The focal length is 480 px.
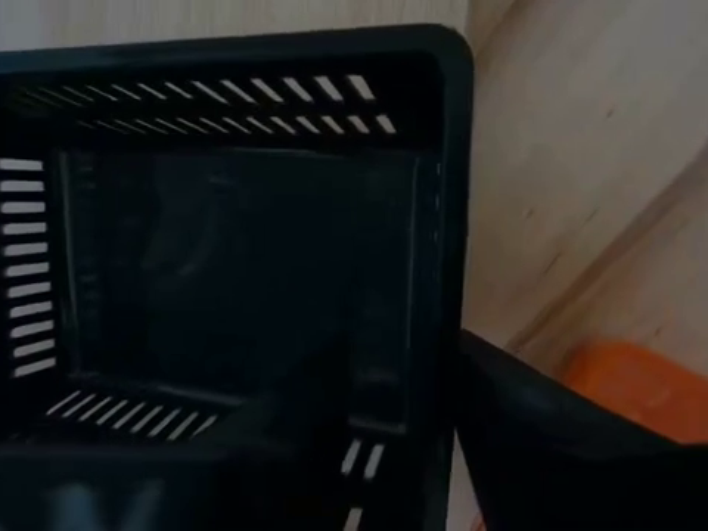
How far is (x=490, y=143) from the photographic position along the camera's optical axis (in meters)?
0.172

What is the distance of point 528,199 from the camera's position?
0.171 metres

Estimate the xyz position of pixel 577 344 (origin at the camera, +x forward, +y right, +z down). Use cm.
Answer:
(17.3, 8.2, 2.9)

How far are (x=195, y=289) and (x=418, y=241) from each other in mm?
92

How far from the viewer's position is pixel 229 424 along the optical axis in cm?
6.4

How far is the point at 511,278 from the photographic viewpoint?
177 mm

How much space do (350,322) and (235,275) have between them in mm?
49

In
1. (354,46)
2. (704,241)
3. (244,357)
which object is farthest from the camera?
(244,357)

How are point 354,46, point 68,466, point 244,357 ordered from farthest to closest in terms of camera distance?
1. point 244,357
2. point 354,46
3. point 68,466

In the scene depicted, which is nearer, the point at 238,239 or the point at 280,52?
the point at 280,52

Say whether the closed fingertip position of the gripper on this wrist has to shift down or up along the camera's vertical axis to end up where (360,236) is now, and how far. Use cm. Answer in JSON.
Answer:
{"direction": "up", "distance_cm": 3.1}

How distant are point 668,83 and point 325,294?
0.136 m

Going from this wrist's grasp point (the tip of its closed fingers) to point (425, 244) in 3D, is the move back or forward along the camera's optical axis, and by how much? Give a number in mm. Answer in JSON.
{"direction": "forward", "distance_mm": 54}

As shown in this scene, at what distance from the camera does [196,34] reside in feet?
0.645

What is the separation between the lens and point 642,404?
0.169m

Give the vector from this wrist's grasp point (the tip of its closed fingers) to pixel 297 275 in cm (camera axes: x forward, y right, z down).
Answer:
(7.0, -3.3, -1.7)

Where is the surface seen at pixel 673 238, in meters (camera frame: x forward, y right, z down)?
(0.160, 0.109, -0.009)

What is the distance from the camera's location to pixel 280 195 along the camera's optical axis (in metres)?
0.177

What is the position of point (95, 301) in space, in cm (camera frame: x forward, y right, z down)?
(20.4, -11.0, 1.5)

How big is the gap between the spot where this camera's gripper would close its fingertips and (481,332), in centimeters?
8.3

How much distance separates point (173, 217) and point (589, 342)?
165 mm

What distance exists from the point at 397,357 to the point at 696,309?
10.4cm

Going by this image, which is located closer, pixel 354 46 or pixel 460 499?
pixel 354 46

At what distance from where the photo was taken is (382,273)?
0.170 m

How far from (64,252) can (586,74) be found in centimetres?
21.5

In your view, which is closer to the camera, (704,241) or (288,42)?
(288,42)

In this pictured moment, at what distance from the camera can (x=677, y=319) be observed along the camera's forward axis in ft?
0.535
